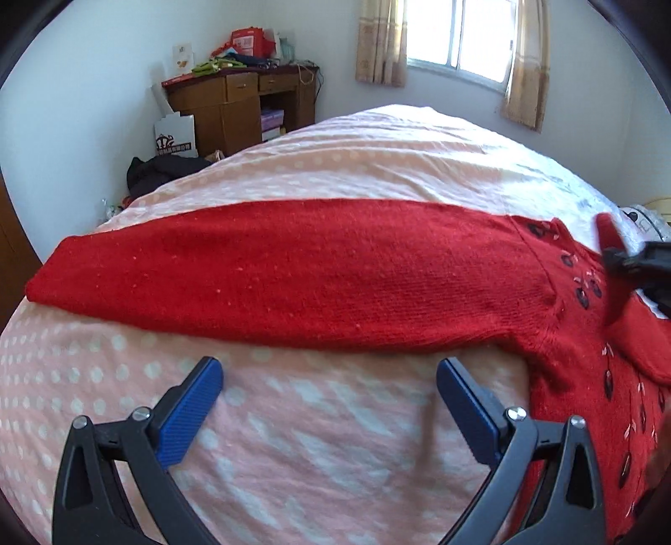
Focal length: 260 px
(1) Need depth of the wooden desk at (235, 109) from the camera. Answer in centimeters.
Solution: About 114.8 cm.
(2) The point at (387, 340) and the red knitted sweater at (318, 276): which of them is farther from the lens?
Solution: It's the red knitted sweater at (318, 276).
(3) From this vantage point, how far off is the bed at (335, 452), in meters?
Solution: About 0.088 m from the camera.
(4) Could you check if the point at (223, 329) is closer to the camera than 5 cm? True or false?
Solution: False
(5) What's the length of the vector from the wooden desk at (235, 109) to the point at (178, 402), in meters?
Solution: Just about 1.566 m.
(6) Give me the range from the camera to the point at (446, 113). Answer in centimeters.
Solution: About 150.4 cm.
